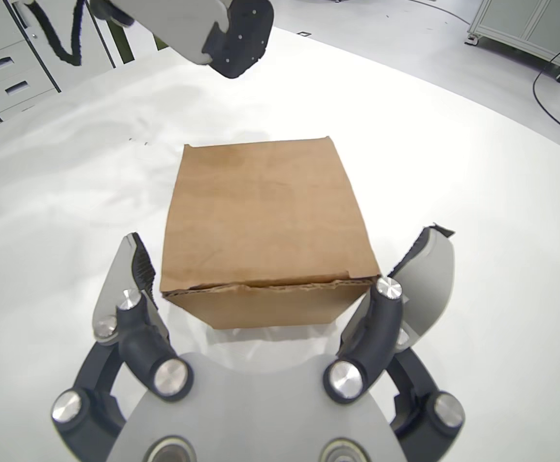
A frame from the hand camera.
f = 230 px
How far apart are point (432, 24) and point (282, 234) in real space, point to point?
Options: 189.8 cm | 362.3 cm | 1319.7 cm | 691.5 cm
362.3 cm
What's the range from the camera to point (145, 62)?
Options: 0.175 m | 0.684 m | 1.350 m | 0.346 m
0.346 m
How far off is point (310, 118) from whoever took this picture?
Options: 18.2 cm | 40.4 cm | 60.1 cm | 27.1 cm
27.1 cm
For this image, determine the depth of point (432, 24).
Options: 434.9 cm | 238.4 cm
238.4 cm
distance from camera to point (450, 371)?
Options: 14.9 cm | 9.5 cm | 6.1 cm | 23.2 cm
14.9 cm
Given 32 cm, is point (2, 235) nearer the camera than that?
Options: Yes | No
Yes
